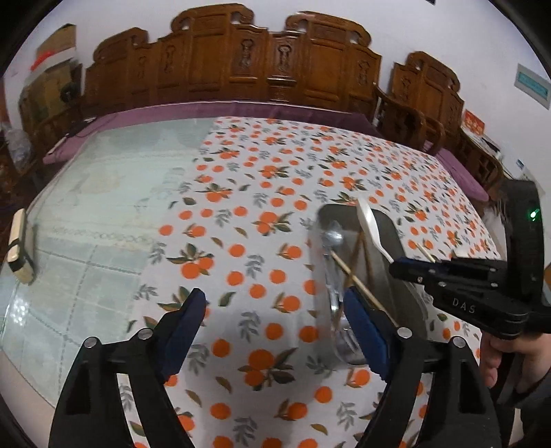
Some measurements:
### What distance separates the spot at (201, 125) from the camera? A rough figure will do.
approximately 538 mm

### How far is the spot at (158, 162) from where the picture was taken? A rough figure will do.
approximately 412 mm

### Work out how far the spot at (316, 185) is from the camera's viewpoint. A rough figure will do.
approximately 400 mm

### Can you see whether the spot at (233, 315) or the spot at (326, 56) is farther from the camera?
the spot at (326, 56)

### The spot at (288, 96) is less than 700 mm from camera, true? Yes or no?
no

